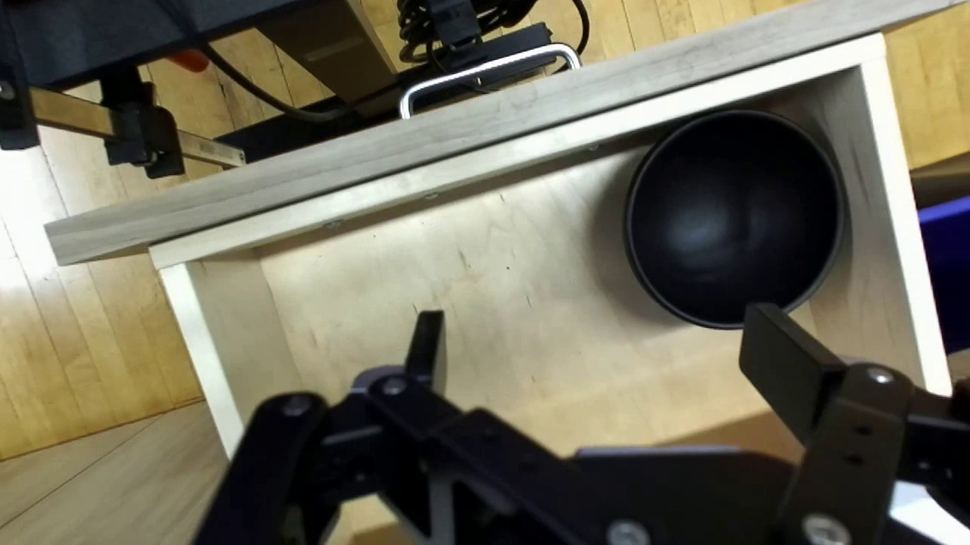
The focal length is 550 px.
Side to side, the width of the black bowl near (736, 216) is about 4.7 in.
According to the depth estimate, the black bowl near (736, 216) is 13.6 in from the camera.
